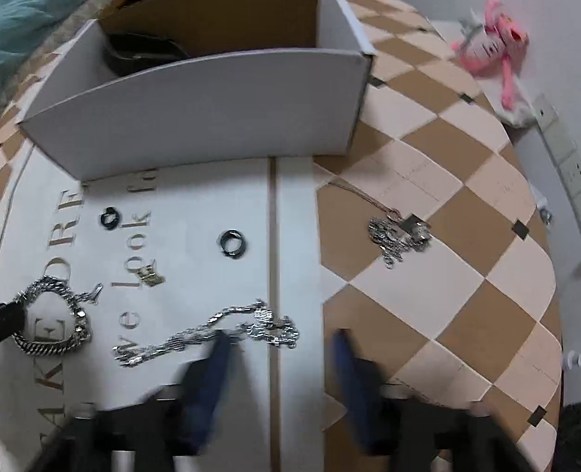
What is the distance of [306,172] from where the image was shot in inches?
6.17

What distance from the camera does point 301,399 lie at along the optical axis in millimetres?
114

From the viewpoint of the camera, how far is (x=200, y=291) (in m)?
0.13

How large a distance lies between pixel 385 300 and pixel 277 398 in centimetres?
6.9

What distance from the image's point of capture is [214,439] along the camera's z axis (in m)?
0.10

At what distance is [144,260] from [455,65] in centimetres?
30.7

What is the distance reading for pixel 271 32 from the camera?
0.602ft

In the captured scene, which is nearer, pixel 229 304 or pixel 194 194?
pixel 229 304

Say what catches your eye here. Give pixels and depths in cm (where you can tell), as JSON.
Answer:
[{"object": "pink toy", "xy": [495, 47]}, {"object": "white cardboard box", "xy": [208, 110], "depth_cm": 12.2}, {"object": "silver pendant necklace", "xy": [400, 232]}, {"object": "thin silver chain", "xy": [208, 332]}, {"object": "power strip", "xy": [572, 176]}]

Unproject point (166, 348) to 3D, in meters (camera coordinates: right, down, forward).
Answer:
(-0.060, 0.053, 0.121)

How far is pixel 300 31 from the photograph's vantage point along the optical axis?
0.18 m

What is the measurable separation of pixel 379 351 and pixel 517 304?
0.10m

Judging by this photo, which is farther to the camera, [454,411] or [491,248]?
[491,248]

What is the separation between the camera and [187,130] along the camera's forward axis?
13.3 centimetres

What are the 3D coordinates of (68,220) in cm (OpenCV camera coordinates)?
(-14.4, -1.4, 14.7)

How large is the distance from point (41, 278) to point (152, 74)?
0.14m

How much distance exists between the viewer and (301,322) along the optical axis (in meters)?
0.13

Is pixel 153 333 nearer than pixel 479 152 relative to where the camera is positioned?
Yes
